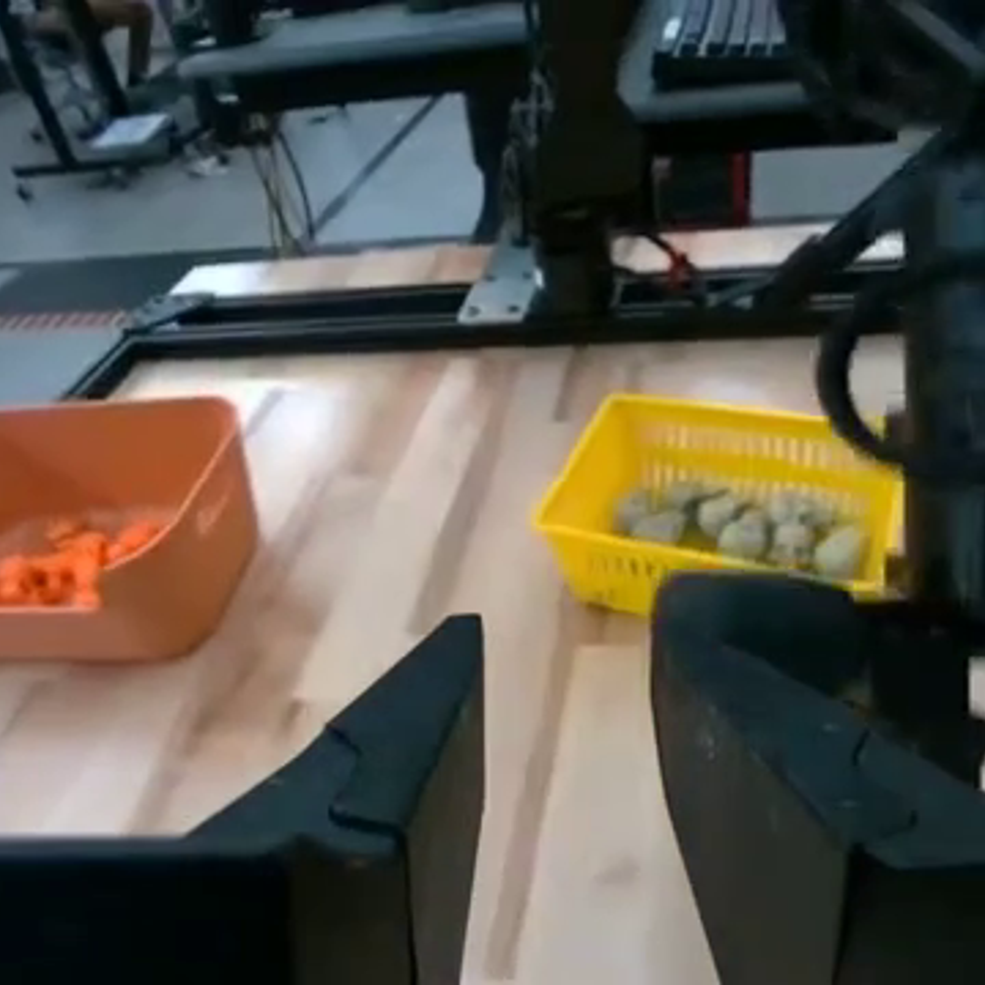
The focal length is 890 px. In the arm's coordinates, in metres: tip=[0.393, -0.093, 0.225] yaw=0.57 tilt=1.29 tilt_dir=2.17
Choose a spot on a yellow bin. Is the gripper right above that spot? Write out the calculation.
Yellow bin: at (718, 507)
Going straight down, the gripper lands: below the image
Offset right in the image ≈ 0.082 m
Offset up in the image ≈ 0.279 m
Image right, in the arm's axes = (cos(yaw), sin(yaw)) = (cos(0.57), sin(0.57)) = (0.842, 0.540)
Image up, in the arm's axes = (-sin(yaw), cos(yaw)) = (-0.540, 0.842)
Move = offset right × image right + offset up × image up = 0.082 × (0.842, 0.540) + 0.279 × (-0.540, 0.842) = (-0.082, 0.279) m
Target = tip + move = (0.393, -0.093) + (-0.082, 0.279) = (0.311, 0.186) m
Distance to move = √((-0.082)² + 0.279²) = 0.291 m
Lined up (within 0.02 m)? 0.291 ≥ 0.02, so no
